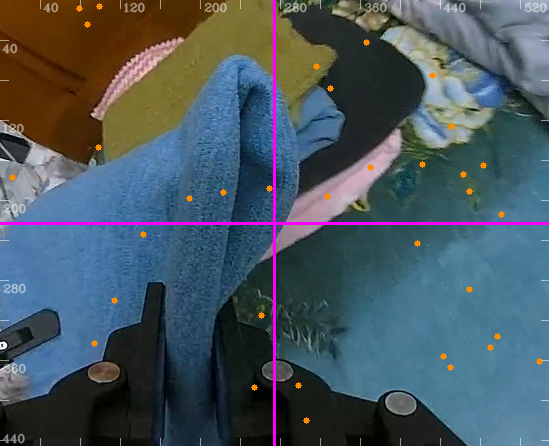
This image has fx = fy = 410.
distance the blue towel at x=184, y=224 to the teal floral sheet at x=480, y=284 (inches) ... 16
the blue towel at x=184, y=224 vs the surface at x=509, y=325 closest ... blue towel at x=184, y=224
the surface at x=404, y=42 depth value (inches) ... 20
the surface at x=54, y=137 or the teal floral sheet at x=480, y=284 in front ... teal floral sheet at x=480, y=284
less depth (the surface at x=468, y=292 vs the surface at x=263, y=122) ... surface at x=263, y=122
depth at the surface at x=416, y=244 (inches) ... 18
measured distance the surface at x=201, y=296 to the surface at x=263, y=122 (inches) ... 2
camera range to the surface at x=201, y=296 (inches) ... 4
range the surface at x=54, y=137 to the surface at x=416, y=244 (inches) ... 25
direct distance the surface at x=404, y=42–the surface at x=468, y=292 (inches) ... 13
